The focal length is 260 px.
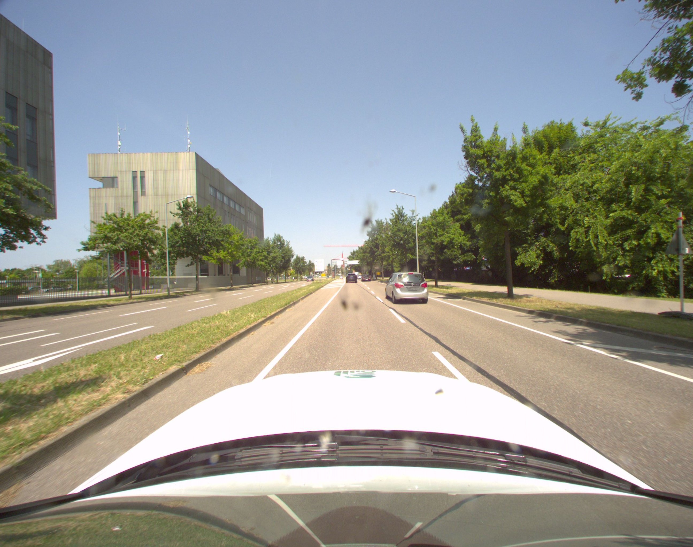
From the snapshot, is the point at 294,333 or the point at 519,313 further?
the point at 519,313

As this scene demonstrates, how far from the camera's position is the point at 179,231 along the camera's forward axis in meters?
30.7

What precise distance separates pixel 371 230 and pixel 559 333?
46.6 meters

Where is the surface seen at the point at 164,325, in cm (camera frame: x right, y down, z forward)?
(-606, 171, 842)

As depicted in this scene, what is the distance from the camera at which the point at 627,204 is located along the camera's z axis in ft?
47.5

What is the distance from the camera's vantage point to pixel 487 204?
39.2 ft

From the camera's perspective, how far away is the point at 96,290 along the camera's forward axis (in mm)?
26029

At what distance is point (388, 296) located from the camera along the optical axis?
49.7ft

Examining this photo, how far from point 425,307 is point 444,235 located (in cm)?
1098

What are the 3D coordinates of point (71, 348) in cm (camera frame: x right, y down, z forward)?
(-638, 172, 591)

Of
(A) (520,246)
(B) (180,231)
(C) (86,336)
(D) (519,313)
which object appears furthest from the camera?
(B) (180,231)

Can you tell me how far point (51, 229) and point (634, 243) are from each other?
32362 mm

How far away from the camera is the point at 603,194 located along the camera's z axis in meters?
15.7

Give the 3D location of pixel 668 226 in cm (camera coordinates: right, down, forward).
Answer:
(1554, -221, 1271)

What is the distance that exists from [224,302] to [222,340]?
12.0m

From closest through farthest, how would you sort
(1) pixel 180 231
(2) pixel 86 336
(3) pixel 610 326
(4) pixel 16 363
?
(4) pixel 16 363
(3) pixel 610 326
(2) pixel 86 336
(1) pixel 180 231

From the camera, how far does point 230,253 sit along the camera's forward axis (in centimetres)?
3923

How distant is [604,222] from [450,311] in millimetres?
10958

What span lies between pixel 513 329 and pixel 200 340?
7.35 metres

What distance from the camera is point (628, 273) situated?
13.7 m

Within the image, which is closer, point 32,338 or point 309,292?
point 32,338

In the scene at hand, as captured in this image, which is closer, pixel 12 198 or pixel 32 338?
pixel 32 338

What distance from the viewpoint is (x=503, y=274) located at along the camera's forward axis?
27.9m
